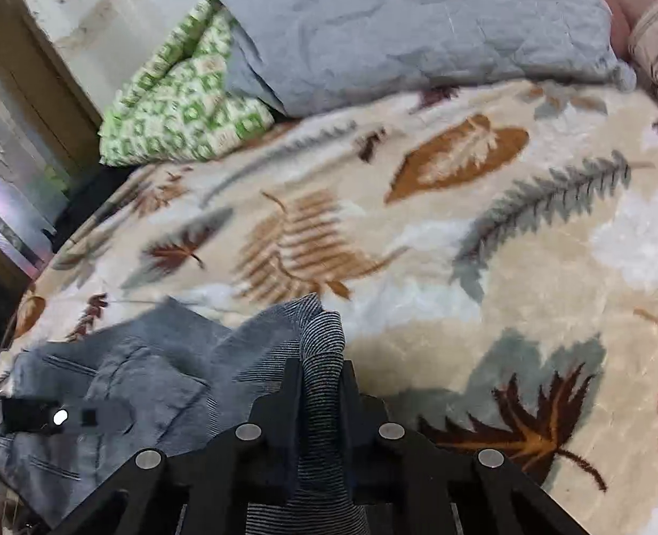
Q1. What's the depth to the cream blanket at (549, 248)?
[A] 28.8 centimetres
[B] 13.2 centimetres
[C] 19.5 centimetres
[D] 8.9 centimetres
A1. [C]

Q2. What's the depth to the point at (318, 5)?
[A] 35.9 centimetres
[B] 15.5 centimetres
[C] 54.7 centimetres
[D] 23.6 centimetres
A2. [A]

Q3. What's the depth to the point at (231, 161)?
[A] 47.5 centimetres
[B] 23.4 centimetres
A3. [A]

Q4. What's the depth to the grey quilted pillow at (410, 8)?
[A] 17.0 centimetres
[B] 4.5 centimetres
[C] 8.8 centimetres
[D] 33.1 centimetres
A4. [D]

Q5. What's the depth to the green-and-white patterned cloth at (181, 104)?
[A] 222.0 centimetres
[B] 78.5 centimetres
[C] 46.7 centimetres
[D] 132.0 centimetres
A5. [C]

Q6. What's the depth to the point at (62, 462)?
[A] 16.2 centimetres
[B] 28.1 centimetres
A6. [A]

